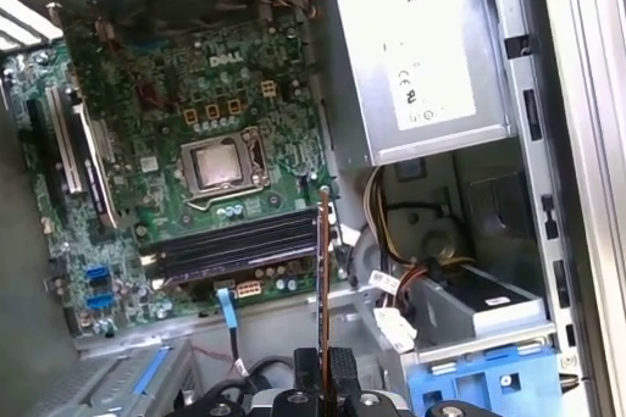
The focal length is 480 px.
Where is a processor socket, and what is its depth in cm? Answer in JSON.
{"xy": [222, 165], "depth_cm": 39.7}
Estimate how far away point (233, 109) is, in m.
0.393
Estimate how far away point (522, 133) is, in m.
0.252
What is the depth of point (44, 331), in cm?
37.1
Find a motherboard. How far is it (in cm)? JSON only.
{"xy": [173, 149], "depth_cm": 40.1}
